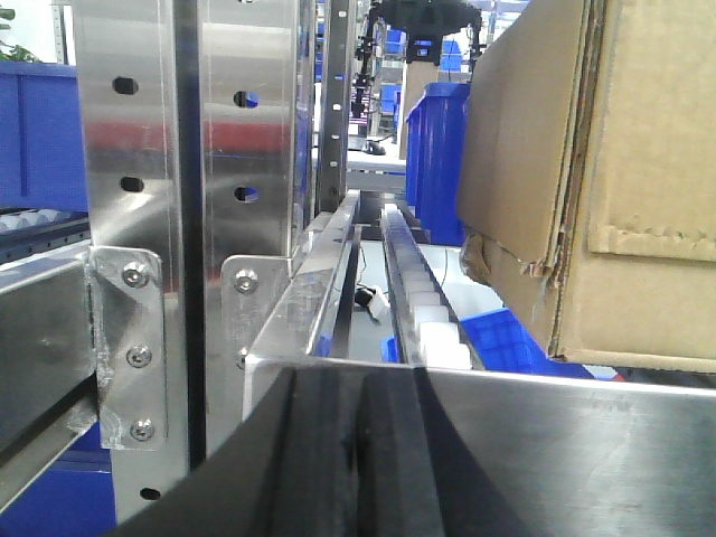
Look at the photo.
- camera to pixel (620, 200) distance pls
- Approximately 22.4 cm.
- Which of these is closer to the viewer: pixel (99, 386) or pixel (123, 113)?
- Pixel (123, 113).
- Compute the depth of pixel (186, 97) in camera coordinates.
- Approximately 26.6 cm.
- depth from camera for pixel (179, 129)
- Approximately 26.7 cm.
